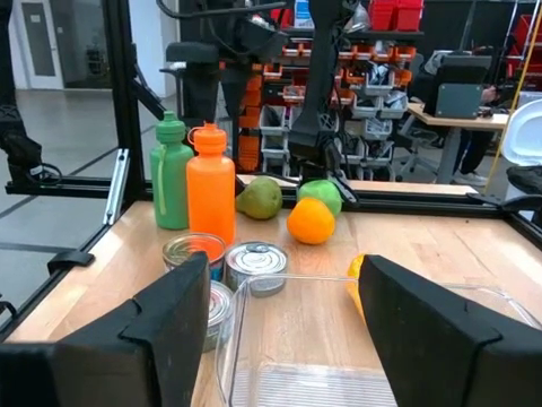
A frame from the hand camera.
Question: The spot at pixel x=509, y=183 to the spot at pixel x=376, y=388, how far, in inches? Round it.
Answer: 78 in

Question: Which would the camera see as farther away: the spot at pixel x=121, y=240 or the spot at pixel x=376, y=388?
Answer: The spot at pixel x=121, y=240

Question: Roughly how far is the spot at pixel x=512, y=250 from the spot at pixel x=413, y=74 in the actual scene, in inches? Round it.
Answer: 76 in

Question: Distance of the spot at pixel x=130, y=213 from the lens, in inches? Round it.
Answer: 26 in

